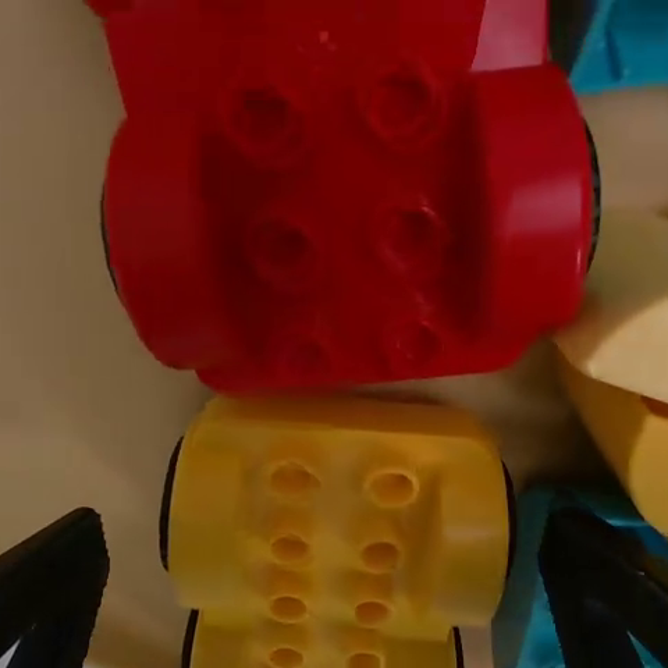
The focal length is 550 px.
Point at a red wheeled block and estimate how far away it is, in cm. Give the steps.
Pixel: (344, 230)
Endpoints: (106, 197), (591, 184)
Size in the image = sqrt((591 - 106)^2 + (197 - 184)^2) = 485 px
Actual size: about 5.5 cm
Distance from the camera = focal length * actual size / size in the image = 550 * 5.5 / 485 = 6.2 cm
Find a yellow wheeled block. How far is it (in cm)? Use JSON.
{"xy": [336, 508], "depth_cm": 8.9}
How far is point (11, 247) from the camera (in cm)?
9.8
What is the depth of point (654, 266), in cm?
6.9
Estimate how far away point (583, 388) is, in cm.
8.9
